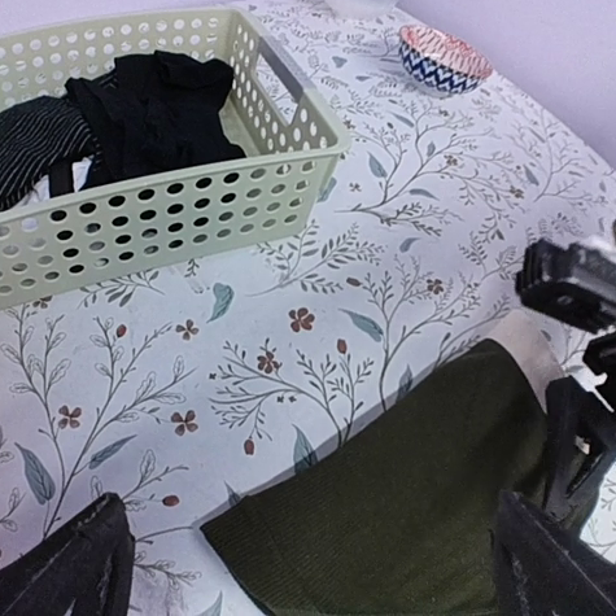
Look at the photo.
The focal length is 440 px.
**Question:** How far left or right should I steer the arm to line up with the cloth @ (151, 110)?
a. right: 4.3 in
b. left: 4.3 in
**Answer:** b

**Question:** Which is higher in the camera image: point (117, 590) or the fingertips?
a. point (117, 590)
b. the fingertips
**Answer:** b

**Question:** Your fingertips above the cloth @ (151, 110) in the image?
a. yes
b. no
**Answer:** b

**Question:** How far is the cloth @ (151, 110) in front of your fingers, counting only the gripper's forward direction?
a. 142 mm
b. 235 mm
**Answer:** b

